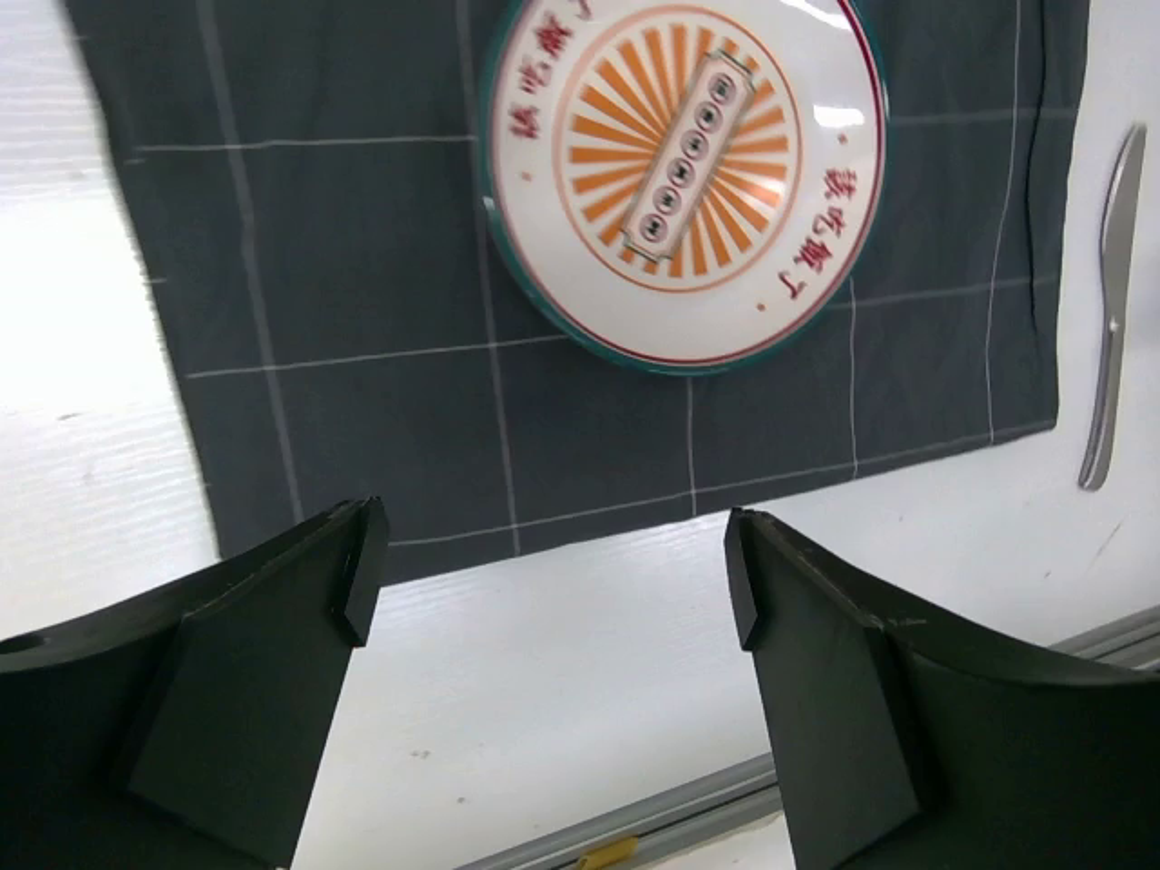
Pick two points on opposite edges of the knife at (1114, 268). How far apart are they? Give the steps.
True span ≈ 22.2 cm
Endpoints: (1091, 490), (1130, 130)
Span in the image = √((1130 - 1091)² + (490 - 130)²) = 362 px
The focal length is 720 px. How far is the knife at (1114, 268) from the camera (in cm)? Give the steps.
Depth = focal length · true span / span in the image = 720 · 22.2 / 362 = 44.2 cm
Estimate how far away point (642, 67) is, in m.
0.31
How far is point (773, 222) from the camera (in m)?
0.35
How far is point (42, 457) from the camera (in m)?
0.29
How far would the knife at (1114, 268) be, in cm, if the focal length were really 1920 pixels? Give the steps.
Depth = focal length · true span / span in the image = 1920 · 22.2 / 362 = 117.7 cm
